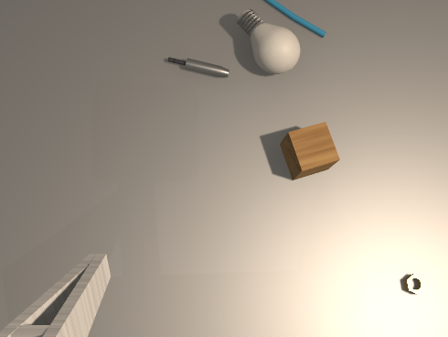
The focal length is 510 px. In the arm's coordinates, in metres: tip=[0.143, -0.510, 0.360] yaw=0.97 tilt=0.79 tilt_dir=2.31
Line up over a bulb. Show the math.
Bulb: pixel (270, 43)
Where the gripper would land if lowered vertically: (217, 292)
Gap right in the picture ≈ 0.028 m
Gap up in the picture ≈ 0.178 m
Picture right, in the arm's axes = (cos(yaw), sin(yaw)) = (cos(0.97), sin(0.97)) = (0.565, 0.825)
Picture up, in the arm's axes = (-sin(yaw), cos(yaw)) = (-0.825, 0.565)
Move = gap right × picture right + gap up × picture up = 0.028 × (0.565, 0.825) + 0.178 × (-0.825, 0.565) = (-0.131, 0.124) m
Target = tip + move = (0.143, -0.510) + (-0.131, 0.124) = (0.012, -0.386) m
Distance to move = √((-0.131)² + 0.124²) = 0.180 m
Lined up already (within 0.02 m)? 0.180 ≥ 0.02, so no
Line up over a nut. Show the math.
Nut: pixel (417, 280)
Where the gripper would land if lowered vertically: (217, 292)
Gap right in the picture ≈ 0.150 m
Gap up in the picture ≈ 0.011 m
Picture right, in the arm's axes = (cos(yaw), sin(yaw)) = (cos(0.97), sin(0.97)) = (0.565, 0.825)
Picture up, in the arm's axes = (-sin(yaw), cos(yaw)) = (-0.825, 0.565)
Move = gap right × picture right + gap up × picture up = 0.150 × (0.565, 0.825) + 0.011 × (-0.825, 0.565) = (0.076, 0.130) m
Target = tip + move = (0.143, -0.510) + (0.076, 0.130) = (0.219, -0.380) m
Distance to move = √(0.076² + 0.130²) = 0.151 m
Lined up already (within 0.02 m)? 0.151 ≥ 0.02, so no
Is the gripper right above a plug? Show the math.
Plug: pixel (202, 67)
Where the gripper would land if lowered vertically: (217, 292)
Gap right in the picture ≈ -0.019 m
Gap up in the picture ≈ 0.166 m
Picture right, in the arm's axes = (cos(yaw), sin(yaw)) = (cos(0.97), sin(0.97)) = (0.565, 0.825)
Picture up, in the arm's axes = (-sin(yaw), cos(yaw)) = (-0.825, 0.565)
Move = gap right × picture right + gap up × picture up = -0.019 × (0.565, 0.825) + 0.166 × (-0.825, 0.565) = (-0.148, 0.078) m
Target = tip + move = (0.143, -0.510) + (-0.148, 0.078) = (-0.005, -0.432) m
Distance to move = √((-0.148)² + 0.078²) = 0.167 m
Lined up (within 0.02 m)? 0.167 ≥ 0.02, so no
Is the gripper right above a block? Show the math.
Block: pixel (309, 150)
Where the gripper would land if lowered vertically: (217, 292)
Gap right in the picture ≈ 0.060 m
Gap up in the picture ≈ 0.098 m
Picture right, in the arm's axes = (cos(yaw), sin(yaw)) = (cos(0.97), sin(0.97)) = (0.565, 0.825)
Picture up, in the arm's axes = (-sin(yaw), cos(yaw)) = (-0.825, 0.565)
Move = gap right × picture right + gap up × picture up = 0.060 × (0.565, 0.825) + 0.098 × (-0.825, 0.565) = (-0.047, 0.105) m
Target = tip + move = (0.143, -0.510) + (-0.047, 0.105) = (0.096, -0.405) m
Distance to move = √((-0.047)² + 0.105²) = 0.115 m
Lined up (within 0.02 m)? 0.115 ≥ 0.02, so no
